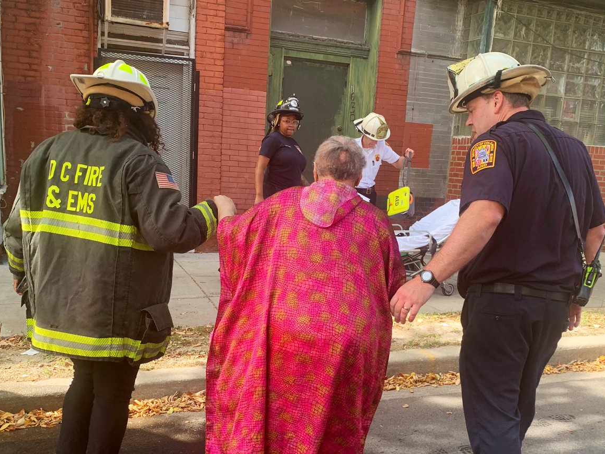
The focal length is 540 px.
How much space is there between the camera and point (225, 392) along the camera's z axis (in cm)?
237

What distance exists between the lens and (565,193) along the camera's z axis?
242cm

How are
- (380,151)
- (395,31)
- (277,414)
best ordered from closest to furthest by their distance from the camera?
(277,414)
(380,151)
(395,31)

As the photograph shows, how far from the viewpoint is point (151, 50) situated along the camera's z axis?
24.6ft

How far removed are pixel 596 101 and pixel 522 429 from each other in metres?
8.82

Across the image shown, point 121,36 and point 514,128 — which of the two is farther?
point 121,36

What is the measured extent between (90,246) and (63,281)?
207 mm

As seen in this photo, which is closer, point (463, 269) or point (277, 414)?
point (277, 414)

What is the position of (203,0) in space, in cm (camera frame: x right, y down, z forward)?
(-136, -311, 740)

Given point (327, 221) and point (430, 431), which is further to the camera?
point (430, 431)

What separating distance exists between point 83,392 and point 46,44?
5870 mm

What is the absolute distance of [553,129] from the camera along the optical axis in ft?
8.44

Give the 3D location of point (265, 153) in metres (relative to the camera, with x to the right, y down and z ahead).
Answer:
(-0.39, -0.77, 5.66)

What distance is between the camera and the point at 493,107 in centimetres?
263

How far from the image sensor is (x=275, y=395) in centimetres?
225

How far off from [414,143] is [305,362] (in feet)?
23.8

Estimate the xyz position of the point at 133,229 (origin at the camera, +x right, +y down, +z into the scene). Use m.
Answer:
(-0.75, 0.01, 2.38)

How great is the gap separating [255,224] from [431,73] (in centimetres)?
732

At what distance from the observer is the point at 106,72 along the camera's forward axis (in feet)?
8.05

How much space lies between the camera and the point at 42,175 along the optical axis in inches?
96.0

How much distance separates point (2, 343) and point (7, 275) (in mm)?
2211

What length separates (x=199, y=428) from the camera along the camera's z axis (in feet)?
11.8

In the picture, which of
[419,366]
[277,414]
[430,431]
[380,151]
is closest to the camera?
[277,414]
